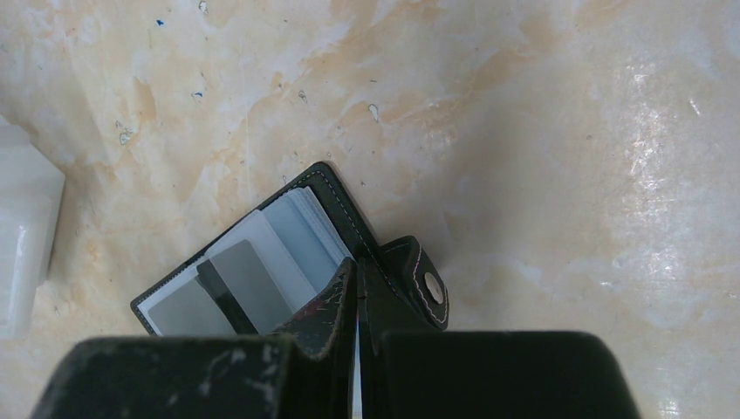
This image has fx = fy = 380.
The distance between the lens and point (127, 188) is 8.0 inches.
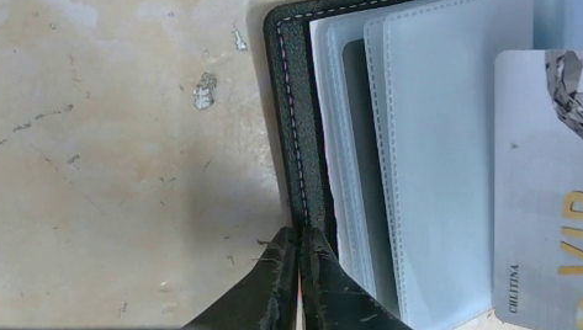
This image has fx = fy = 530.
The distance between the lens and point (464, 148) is 5.9 inches.
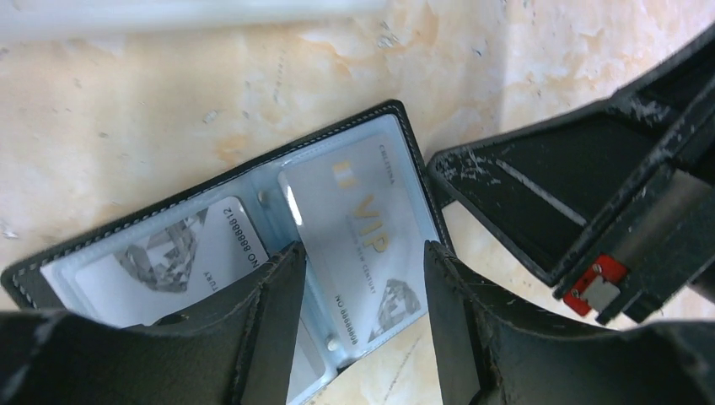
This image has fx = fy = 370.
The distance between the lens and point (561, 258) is 4.8 inches.
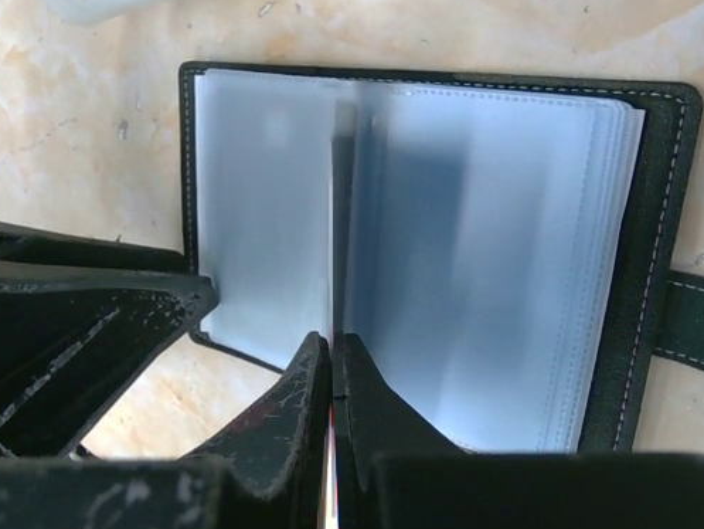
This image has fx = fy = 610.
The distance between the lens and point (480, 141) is 6.2 inches.
